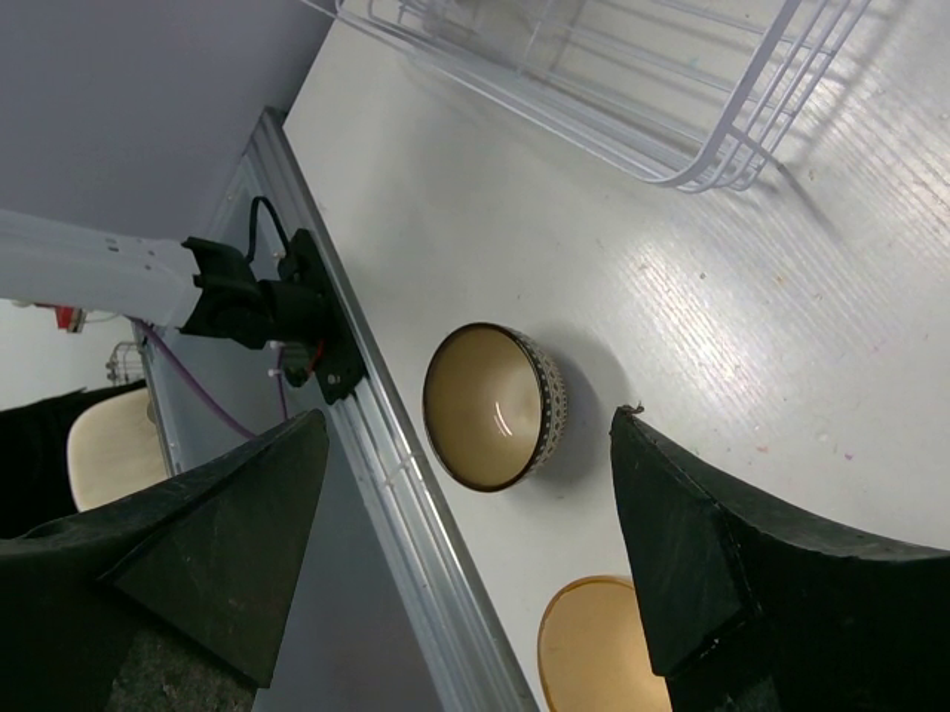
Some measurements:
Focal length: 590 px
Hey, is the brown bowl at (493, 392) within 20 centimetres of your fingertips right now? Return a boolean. False
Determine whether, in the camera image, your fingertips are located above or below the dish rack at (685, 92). Below.
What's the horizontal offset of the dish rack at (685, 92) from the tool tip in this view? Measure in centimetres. Right 12.4 centimetres.
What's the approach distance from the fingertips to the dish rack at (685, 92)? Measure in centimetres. 26.7 centimetres.
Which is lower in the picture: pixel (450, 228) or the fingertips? The fingertips.
